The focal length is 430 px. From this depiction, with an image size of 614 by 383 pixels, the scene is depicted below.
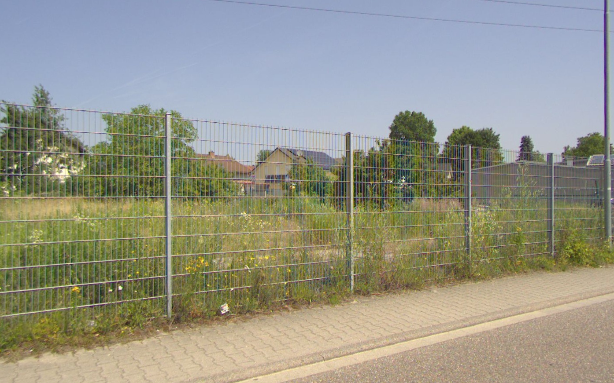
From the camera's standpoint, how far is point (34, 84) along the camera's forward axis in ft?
129

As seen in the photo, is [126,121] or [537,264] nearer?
[537,264]

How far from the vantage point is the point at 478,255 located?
8.32 m

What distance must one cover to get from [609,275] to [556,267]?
77 centimetres

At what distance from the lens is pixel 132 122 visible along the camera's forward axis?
90.4 feet

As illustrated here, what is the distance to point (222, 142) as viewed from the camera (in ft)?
15.8

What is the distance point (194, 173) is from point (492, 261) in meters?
20.2

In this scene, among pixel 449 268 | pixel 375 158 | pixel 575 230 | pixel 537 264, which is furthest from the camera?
pixel 375 158

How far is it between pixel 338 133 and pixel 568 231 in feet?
19.1

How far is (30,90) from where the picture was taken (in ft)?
128

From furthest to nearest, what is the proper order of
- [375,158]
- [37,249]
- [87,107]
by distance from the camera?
[375,158] > [37,249] > [87,107]

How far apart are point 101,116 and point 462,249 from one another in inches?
1107

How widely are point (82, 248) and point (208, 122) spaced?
205cm

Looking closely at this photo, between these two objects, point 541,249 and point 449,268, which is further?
point 541,249

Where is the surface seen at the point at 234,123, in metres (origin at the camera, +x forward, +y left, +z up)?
(4.95, 0.84, 0.75)

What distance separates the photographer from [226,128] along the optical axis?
481 centimetres

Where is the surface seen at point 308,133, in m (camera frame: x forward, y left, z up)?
(5.38, 0.00, 0.69)

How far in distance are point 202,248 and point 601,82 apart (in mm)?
9091

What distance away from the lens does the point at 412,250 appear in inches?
317

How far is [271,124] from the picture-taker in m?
5.17

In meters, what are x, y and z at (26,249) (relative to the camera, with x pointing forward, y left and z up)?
(4.92, 3.32, -0.67)

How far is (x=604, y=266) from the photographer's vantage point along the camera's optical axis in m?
8.45

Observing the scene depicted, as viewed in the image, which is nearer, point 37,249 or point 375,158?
point 37,249
